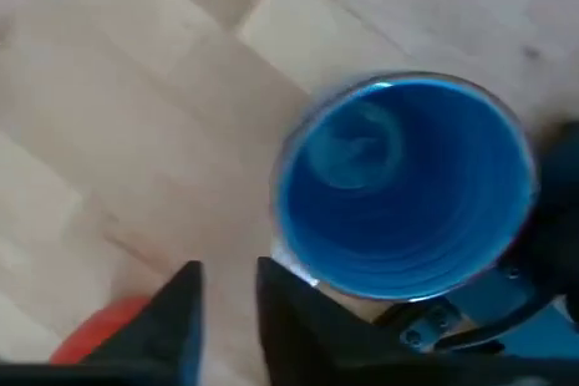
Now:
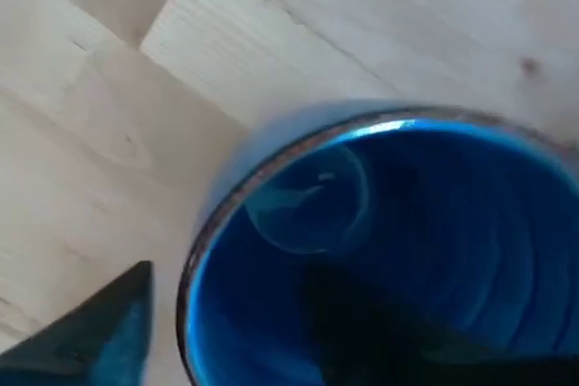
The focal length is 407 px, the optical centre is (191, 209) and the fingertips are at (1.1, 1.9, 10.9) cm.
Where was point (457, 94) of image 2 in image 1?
[474, 73]
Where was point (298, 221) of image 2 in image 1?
[344, 164]
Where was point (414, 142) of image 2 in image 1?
[423, 98]
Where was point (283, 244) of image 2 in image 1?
[334, 182]
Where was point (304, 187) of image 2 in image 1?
[350, 138]
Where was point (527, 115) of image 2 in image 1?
[530, 93]
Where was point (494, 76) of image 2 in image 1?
[504, 61]
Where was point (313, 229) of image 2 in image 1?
[354, 171]
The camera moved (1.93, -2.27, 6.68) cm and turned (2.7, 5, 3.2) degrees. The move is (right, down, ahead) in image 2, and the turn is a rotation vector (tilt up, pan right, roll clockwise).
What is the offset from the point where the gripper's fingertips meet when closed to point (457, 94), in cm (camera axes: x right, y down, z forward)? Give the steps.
Same point in image 1: (474, 73)
Lens distortion: small
With the camera's turn undone = (474, 73) rotated by (-2.7, -5, -3.2) degrees = (414, 87)
Parallax in x = 414 - 457 = -43 px
Pixels from centre = 414 - 191 = 223 px
Depth = (focal length · move right - pixels from centre · move ahead) / parallax = (407 · 1.93 - 223 · 6.68) / (-43) = (785.51 - 1489.64) / (-43) = -704.13 / (-43) = 16.4 cm
Right of the camera = (x - centre x) · depth / focal length = (457 - 191) · 16.4 / 407 = 10.7 cm
Down from the camera = (y - centre y) · depth / focal length = (94 - 209) · 16.4 / 407 = -4.6 cm
From the fingertips = (right, down, depth) - fingertips = (10.7, -4.6, 16.4) - (1.1, 1.9, 10.9) = (9.6, -6.5, 5.5) cm
If I closed now, would that point be between the fingertips? no
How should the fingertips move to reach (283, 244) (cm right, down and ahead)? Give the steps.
Same point in image 1: (334, 182)
Lens distortion: small
With the camera's turn undone = (334, 182) rotated by (-2.7, -5, -3.2) degrees = (294, 195)
Parallax in y = 195 - 244 = -49 px
Pixels from centre = 195 - 209 = -14 px
Depth = (focal length · move down - pixels from centre · move ahead) / parallax = (407 · (-2.27) - (-14) · 6.68) / (-49) = (-923.89 - (-93.52)) / (-49) = -830.37 / (-49) = 16.9 cm
Right of the camera = (x - centre x) · depth / focal length = (283 - 191) · 16.9 / 407 = 3.8 cm
Down from the camera = (y - centre y) · depth / focal length = (244 - 209) · 16.9 / 407 = 1.5 cm
From the fingertips = (right, down, depth) - fingertips = (3.8, 1.5, 16.9) - (1.1, 1.9, 10.9) = (2.7, -0.4, 6.0) cm
If I closed now, would that point be between the fingertips? no
